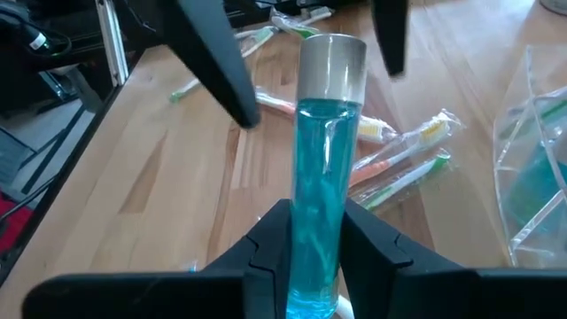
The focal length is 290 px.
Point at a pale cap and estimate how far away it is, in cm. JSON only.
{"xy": [334, 54], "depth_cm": 8.5}
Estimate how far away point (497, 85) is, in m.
0.289
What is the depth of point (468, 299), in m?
0.038
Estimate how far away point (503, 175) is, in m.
0.232
